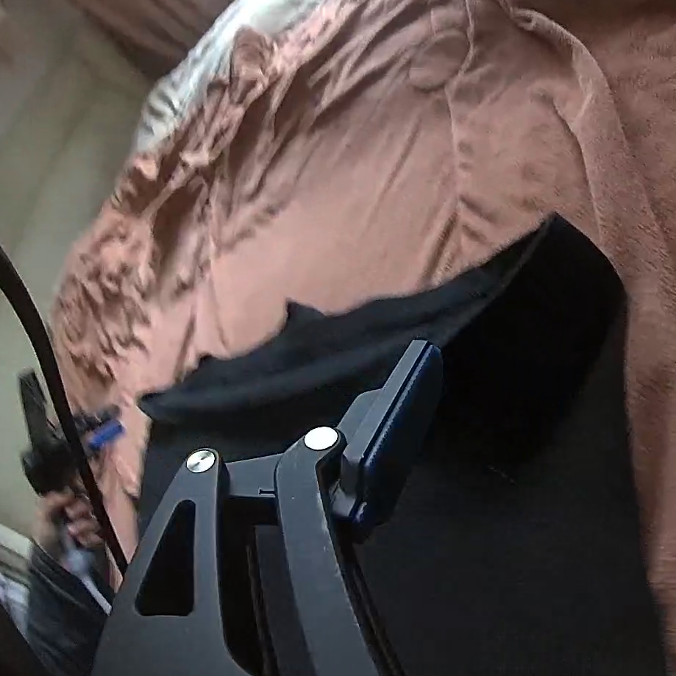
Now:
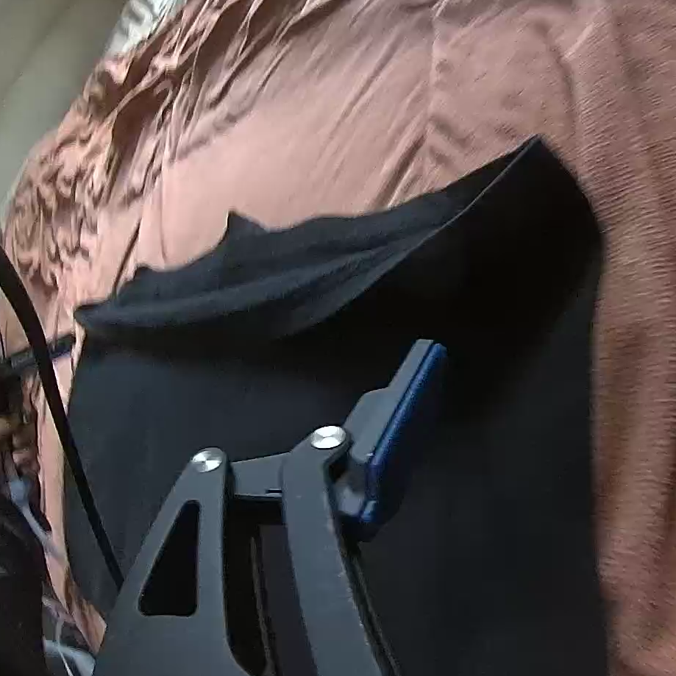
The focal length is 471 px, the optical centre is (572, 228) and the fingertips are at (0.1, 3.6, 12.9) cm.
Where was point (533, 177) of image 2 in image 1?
[557, 249]
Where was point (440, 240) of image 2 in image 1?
[486, 312]
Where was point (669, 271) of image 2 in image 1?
out of view
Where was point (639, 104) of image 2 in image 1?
[642, 163]
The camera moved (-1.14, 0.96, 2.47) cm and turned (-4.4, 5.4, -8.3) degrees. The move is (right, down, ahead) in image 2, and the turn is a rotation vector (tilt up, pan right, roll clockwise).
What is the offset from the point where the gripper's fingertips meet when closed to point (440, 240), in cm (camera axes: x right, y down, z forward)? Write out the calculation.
In image 1: (486, 312)
Lens distortion: small
Without the rotation = (486, 312) rotated by (4.4, -5.4, 8.3) degrees = (432, 260)
Shift in y = 260 − 240 = 20 px
Pixels from centre = 260 − 228 = 32 px
Depth = (focal length × move down − pixels from centre × move ahead) / shift = (471 × 0.96 − 32 × 2.47) / 20 = (452.16 − 79.04) / 20 = 373.12 / 20 = 18.7 cm
Right of the camera ≈ -5.4 cm
Down from the camera ≈ 0.5 cm
From the fingertips = (right, down, depth) − fingertips = (-5.4, 0.5, 18.7) − (0.1, 3.6, 12.9) = (-5.5, -3.1, 5.8) cm
Between the fingers? no
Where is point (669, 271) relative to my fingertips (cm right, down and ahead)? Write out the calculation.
In image 1: out of view, so can't triangulate
Estimated depth ≈ 17.2 cm
Right of the camera = (x − centre x) × depth / focal length = (669 − 572) × 17.2 / 471 = 3.5 cm
Down from the camera = (y − centre y) × depth / focal length = (271 − 228) × 17.2 / 471 = 1.6 cm
From the fingertips = (right, down, depth) − fingertips = (3.5, 1.6, 17.2) − (0.1, 3.6, 12.9) = (3.4, -2.0, 4.3) cm
Between the fingers? no
